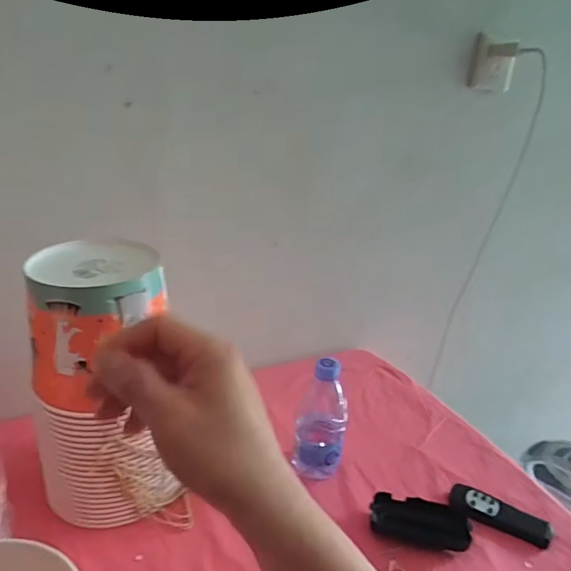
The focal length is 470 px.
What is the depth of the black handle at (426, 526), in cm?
55.0
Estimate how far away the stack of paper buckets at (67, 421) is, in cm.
52.0
